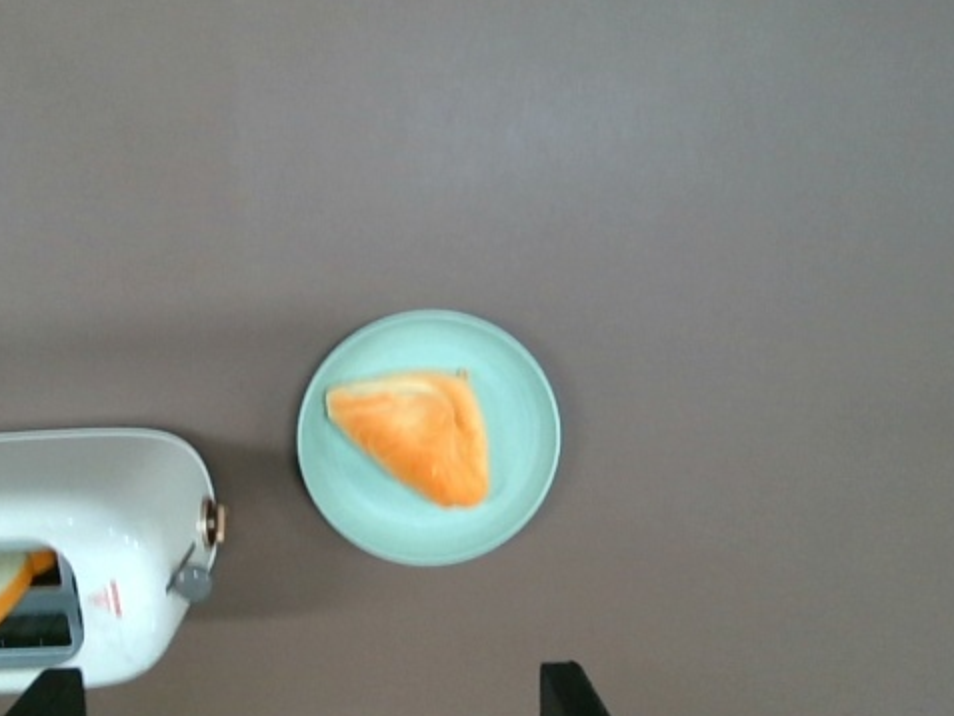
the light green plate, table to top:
1.8 centimetres
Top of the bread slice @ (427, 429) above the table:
4.7 centimetres
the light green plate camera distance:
61.8 centimetres
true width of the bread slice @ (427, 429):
9.8 centimetres
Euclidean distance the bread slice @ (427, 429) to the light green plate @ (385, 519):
9.6 centimetres
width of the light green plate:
20.0 centimetres
